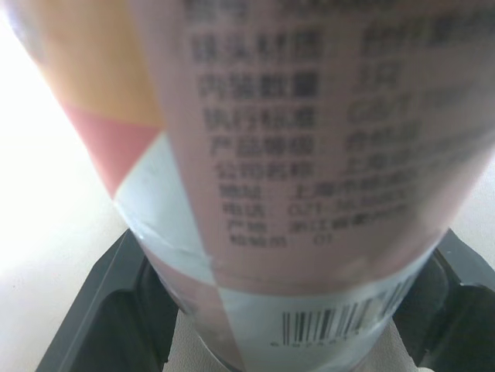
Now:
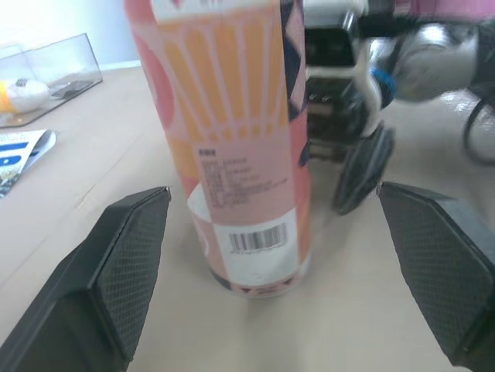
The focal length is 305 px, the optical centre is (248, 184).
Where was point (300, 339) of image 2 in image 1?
out of view
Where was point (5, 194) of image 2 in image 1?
out of view
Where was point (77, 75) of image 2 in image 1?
out of view
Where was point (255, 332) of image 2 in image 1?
out of view
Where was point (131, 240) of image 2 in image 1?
on the gripper
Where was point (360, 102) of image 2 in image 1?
out of view
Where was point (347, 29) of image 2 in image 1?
out of view
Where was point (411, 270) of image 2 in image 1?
on the gripper
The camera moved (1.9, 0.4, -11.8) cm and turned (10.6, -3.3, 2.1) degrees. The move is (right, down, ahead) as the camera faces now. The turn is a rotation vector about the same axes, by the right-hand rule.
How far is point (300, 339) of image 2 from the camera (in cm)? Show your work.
Same point in image 1: out of view, so can't triangulate
Estimated depth: about 14.8 cm
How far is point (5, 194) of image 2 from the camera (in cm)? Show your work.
Same point in image 1: out of view, so can't triangulate
Estimated depth: about 31.1 cm
